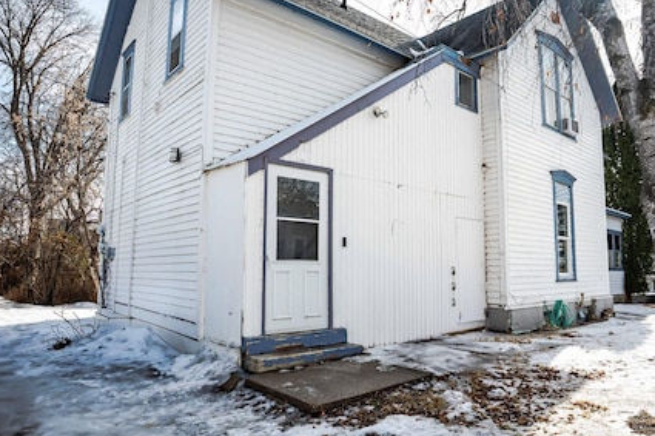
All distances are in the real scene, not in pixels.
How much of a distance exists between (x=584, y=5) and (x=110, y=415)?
6185 mm

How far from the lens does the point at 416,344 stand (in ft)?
24.0

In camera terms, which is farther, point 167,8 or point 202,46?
point 167,8

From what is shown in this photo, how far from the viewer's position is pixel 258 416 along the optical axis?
4.20 metres

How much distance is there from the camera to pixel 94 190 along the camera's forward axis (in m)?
20.2

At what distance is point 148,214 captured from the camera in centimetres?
907

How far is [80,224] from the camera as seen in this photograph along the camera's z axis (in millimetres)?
19089

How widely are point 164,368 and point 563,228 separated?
9821 mm

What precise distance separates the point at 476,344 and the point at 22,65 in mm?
24581

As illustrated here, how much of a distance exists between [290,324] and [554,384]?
3501mm

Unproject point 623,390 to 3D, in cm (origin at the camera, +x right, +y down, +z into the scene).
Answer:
(331, 193, 433)

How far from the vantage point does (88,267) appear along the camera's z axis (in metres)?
19.4

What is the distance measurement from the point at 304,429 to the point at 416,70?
6.51 metres

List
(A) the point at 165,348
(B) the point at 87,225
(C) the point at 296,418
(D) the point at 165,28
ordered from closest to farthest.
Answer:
(C) the point at 296,418, (A) the point at 165,348, (D) the point at 165,28, (B) the point at 87,225

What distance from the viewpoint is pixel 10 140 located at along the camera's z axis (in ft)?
74.9

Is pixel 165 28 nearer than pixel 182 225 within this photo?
No

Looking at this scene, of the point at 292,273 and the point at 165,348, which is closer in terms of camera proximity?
the point at 292,273

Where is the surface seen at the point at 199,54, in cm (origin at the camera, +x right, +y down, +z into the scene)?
(-206, -270, 753)

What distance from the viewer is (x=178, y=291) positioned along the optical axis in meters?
7.49

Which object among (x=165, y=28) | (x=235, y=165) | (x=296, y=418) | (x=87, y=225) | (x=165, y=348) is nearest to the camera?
(x=296, y=418)

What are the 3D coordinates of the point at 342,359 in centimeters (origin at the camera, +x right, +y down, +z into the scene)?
(25, 204, 612)

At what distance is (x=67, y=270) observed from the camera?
2084 centimetres

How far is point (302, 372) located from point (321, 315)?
112cm
